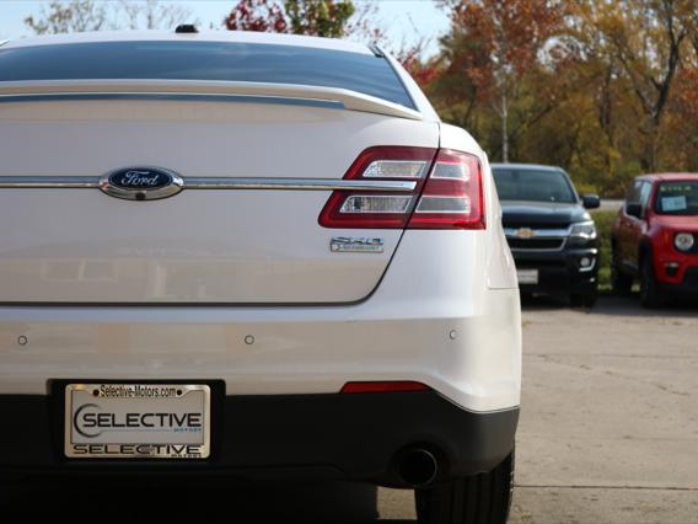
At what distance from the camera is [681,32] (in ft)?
198

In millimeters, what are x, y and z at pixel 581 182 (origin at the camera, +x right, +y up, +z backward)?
(8924, 3038, -74689)

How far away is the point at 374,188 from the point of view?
5196 millimetres

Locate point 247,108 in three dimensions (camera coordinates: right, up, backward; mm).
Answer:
(-271, 409, -5222)

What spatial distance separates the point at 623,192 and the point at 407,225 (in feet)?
224

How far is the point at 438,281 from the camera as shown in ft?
17.0

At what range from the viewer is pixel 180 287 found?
5072 mm

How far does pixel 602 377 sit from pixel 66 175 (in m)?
8.22

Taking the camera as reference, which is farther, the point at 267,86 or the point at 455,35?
the point at 455,35

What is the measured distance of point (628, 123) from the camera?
75741mm

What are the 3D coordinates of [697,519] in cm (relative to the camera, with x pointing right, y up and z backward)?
(129, -95, -720)

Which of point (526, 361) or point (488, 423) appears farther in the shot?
point (526, 361)

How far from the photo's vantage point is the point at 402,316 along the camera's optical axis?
5112 mm

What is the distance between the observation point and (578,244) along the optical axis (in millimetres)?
21983

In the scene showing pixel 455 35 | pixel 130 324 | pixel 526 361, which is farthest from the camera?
pixel 455 35

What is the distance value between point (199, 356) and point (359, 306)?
44cm

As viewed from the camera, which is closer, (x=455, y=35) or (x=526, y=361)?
(x=526, y=361)

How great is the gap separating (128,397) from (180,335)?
0.72 ft

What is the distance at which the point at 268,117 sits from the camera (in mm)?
5221

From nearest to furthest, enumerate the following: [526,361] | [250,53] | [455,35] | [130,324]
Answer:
1. [130,324]
2. [250,53]
3. [526,361]
4. [455,35]

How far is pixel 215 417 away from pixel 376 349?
455 millimetres

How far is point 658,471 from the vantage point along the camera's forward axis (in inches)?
334

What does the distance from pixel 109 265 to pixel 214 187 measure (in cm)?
34
